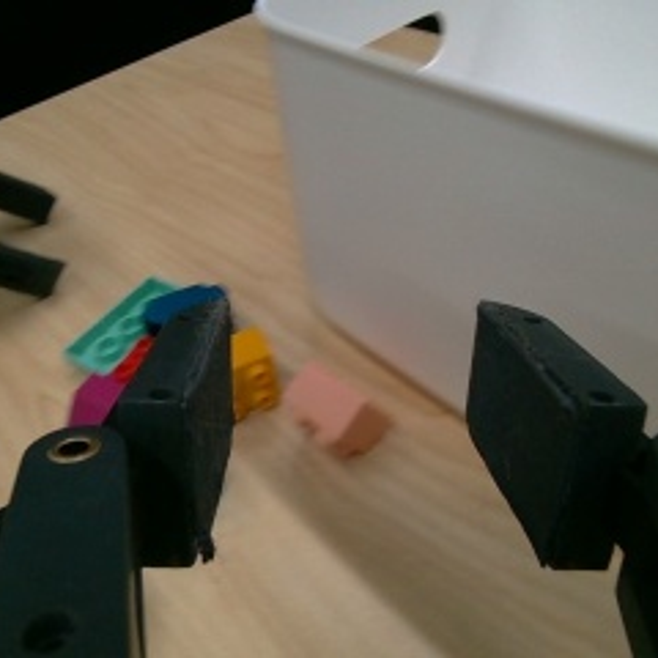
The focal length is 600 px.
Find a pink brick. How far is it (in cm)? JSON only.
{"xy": [341, 409], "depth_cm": 22.7}
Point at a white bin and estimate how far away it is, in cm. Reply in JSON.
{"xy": [599, 248], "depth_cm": 14.7}
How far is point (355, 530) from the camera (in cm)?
22.7
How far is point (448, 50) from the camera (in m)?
0.305
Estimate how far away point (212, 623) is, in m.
0.208
